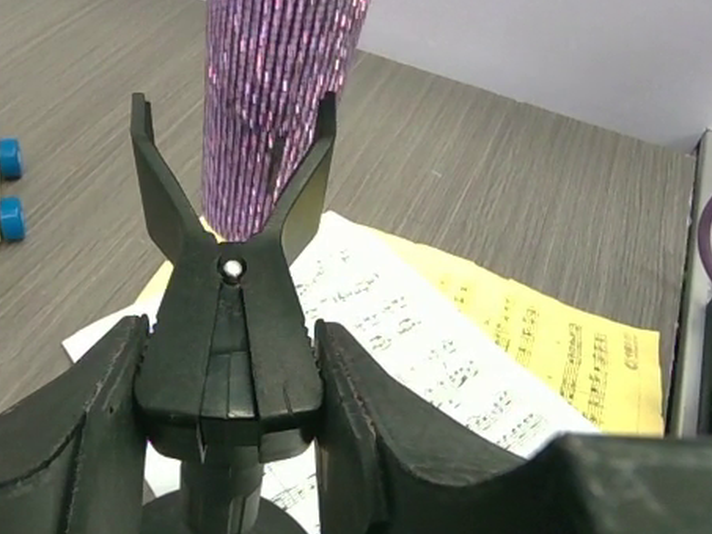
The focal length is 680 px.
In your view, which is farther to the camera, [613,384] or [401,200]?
[401,200]

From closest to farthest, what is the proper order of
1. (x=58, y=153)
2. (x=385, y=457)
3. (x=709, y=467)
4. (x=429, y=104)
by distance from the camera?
(x=709, y=467) < (x=385, y=457) < (x=58, y=153) < (x=429, y=104)

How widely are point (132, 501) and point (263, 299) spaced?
43 mm

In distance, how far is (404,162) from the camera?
21.07 inches

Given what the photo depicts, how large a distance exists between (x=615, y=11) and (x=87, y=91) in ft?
1.45

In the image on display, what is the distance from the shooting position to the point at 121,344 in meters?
0.12

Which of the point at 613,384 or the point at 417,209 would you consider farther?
the point at 417,209

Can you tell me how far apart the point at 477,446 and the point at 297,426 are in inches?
1.65

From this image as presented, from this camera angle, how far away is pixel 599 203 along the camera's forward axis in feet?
1.77

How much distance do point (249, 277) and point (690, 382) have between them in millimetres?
365

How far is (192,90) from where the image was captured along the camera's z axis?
1.825ft

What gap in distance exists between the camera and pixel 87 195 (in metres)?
0.45

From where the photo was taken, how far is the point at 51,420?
0.08 meters

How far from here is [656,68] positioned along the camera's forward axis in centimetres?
61.8

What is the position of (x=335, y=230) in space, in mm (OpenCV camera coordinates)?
(-15, -25, 464)

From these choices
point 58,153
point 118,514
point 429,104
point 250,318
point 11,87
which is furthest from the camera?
point 429,104

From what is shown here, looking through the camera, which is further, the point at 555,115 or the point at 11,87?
the point at 555,115

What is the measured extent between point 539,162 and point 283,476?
1.128 feet

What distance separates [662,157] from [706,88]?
0.242ft

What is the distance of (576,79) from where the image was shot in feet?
2.11

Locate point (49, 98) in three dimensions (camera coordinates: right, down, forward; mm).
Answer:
(-249, -138, 518)

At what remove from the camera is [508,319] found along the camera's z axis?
17.11 inches

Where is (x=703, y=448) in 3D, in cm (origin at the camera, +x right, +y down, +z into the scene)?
(1.7, 0.9, 3.8)
